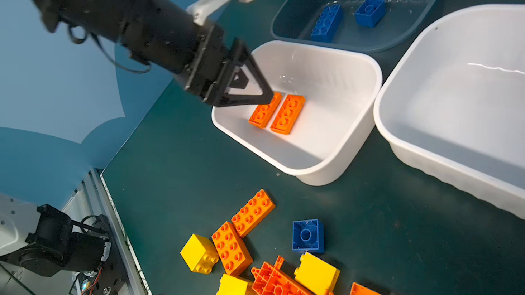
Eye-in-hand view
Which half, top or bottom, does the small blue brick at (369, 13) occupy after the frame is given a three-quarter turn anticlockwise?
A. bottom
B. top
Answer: A
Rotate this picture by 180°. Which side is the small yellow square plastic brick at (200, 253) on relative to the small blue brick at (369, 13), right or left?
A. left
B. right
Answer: B
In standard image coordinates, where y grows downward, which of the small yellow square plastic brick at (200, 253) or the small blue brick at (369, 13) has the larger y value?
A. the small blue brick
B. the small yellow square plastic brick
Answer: B
